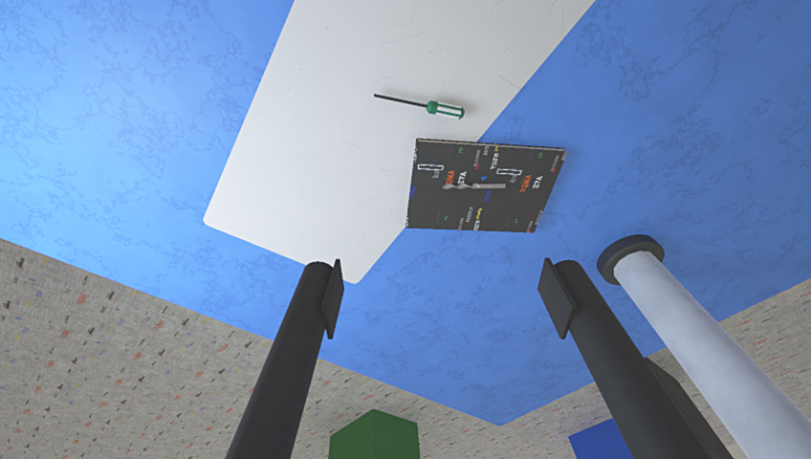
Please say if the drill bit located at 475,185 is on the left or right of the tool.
right

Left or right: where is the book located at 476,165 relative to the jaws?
right

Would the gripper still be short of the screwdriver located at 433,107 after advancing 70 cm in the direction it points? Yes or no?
No.

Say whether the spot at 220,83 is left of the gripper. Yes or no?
Yes.

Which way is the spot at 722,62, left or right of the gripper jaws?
right

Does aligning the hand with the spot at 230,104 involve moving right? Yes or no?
No.

